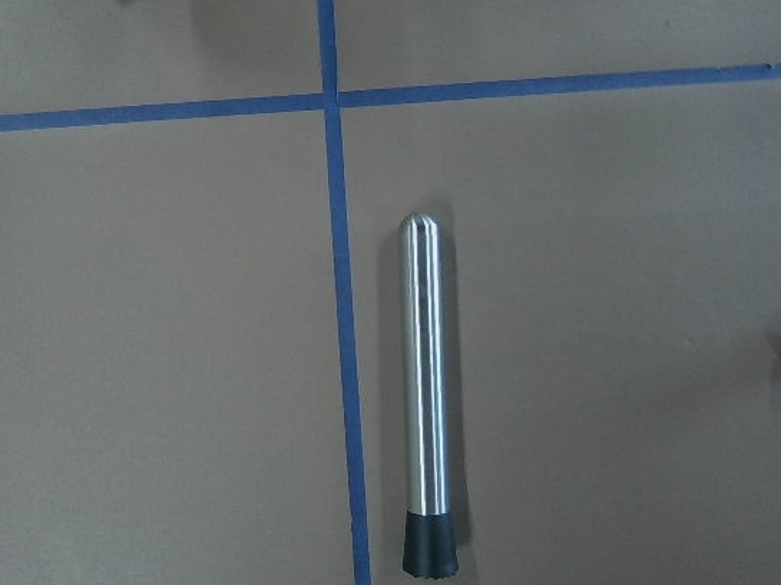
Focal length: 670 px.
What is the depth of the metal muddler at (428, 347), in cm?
38.4
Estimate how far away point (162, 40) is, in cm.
40.4
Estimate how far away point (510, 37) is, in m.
0.401
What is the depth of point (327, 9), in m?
0.402
